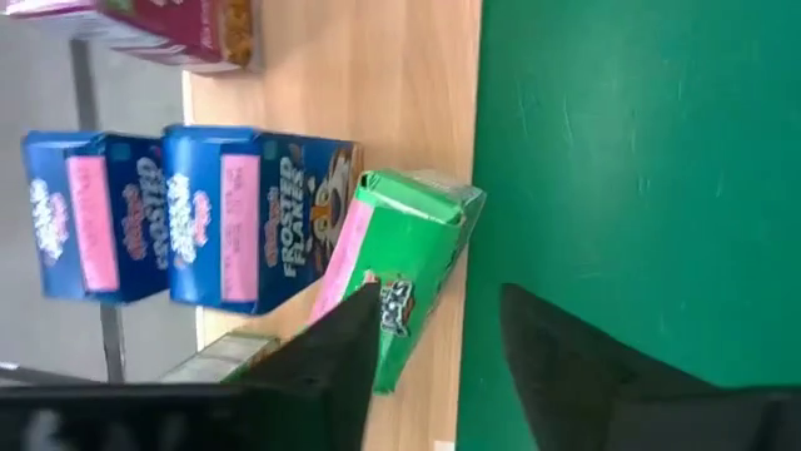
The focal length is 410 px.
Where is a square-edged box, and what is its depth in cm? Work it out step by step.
Pixel: (95, 179)
Edge pixels: (90, 133), (104, 299)
Apparent span = √((104 − 90)² + (299 − 133)²) = 167 px
True span ≈ 6.7 cm
Depth = focal length × true span / apparent span = 410 × 6.7 / 167 = 16.4 cm
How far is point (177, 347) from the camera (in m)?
1.407
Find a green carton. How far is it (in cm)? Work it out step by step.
Pixel: (413, 212)
Edge pixels: (335, 250), (437, 294)
Apparent span = √((437 − 335)² + (294 − 250)²) = 111 px
True span ≈ 3.8 cm
Depth = focal length × true span / apparent span = 410 × 3.8 / 111 = 14.0 cm
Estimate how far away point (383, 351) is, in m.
0.137
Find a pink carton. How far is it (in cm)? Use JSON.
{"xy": [188, 33], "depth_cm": 19.8}
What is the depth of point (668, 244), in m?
0.268
